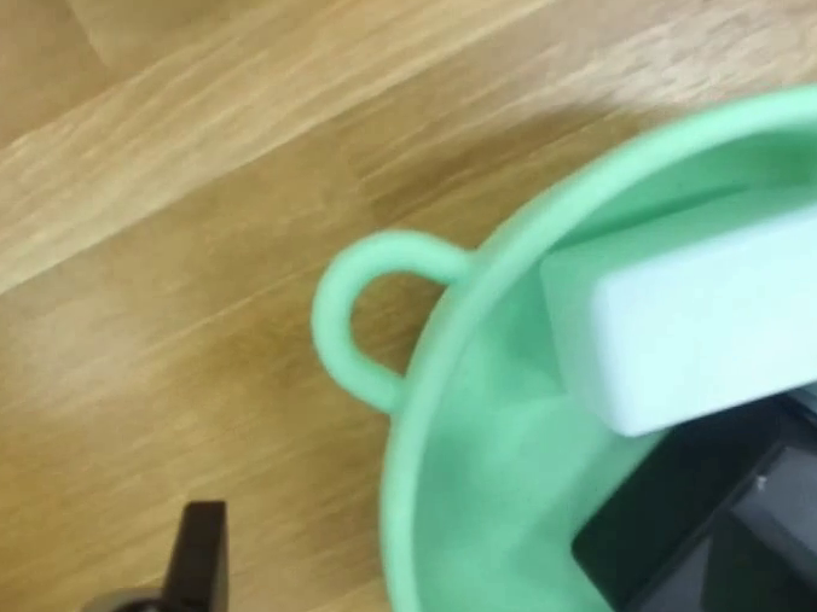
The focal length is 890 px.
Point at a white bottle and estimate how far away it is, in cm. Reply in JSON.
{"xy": [723, 304], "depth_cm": 17.7}
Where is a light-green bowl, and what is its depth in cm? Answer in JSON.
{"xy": [503, 467], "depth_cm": 22.2}
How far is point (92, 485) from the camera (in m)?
0.224
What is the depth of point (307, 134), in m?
0.199
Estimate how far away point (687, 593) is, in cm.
19.6
